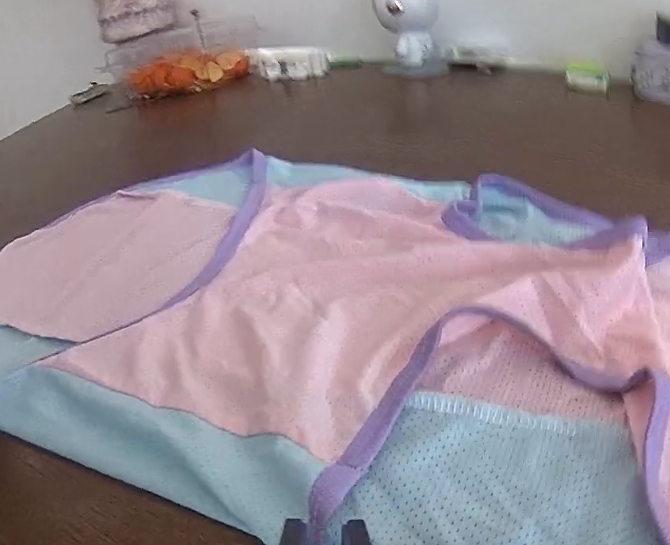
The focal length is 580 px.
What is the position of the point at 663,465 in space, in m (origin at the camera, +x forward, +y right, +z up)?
(0.183, 0.121, -0.065)

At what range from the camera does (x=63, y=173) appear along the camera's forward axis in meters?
0.613

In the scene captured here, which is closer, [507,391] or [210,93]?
[507,391]

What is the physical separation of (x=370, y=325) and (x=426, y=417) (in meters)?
0.063

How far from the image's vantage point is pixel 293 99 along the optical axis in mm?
679

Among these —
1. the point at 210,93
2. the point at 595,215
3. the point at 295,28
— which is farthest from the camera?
the point at 295,28

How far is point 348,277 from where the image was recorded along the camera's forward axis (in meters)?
0.309

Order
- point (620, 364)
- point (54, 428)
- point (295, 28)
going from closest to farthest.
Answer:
point (620, 364) → point (54, 428) → point (295, 28)

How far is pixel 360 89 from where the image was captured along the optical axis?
2.238 ft

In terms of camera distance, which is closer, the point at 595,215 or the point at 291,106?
the point at 595,215

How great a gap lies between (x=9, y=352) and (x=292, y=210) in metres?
0.198

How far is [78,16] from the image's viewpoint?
3.735ft

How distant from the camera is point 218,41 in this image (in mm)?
844

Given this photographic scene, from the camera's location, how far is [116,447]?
232 mm

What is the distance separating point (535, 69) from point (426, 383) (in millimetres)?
608

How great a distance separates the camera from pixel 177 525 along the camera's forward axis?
19.8 cm

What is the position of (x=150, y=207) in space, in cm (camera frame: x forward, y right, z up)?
(44.8, -14.3, 5.5)

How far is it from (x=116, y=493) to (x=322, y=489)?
8.9 cm

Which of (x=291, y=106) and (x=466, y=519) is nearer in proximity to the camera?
(x=466, y=519)

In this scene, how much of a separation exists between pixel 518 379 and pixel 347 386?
0.071 metres

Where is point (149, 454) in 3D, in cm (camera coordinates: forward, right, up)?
(22.5, -7.6, -7.2)

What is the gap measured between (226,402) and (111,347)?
0.269ft

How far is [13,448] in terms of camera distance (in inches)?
9.69
